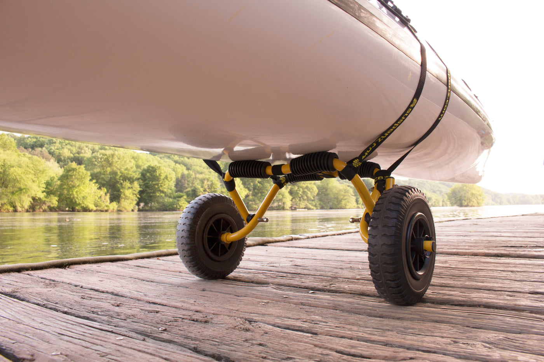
farther one between the cart wheel at (x=401, y=245) and the black strap at (x=396, y=123) - The black strap.
farther one between the yellow cart tube at (x=253, y=220) and the black wheel hub at (x=417, y=245) - The yellow cart tube.
farther one between the point at (x=393, y=253) and the point at (x=251, y=168) - The point at (x=251, y=168).
the yellow cart tube at (x=253, y=220) distance from the black wheel hub at (x=417, y=245) - 39.9 centimeters.
sensor-to-point at (x=261, y=33) distance - 62.1 centimeters.
the point at (x=330, y=13) z distance from camera - 69.5 centimeters.
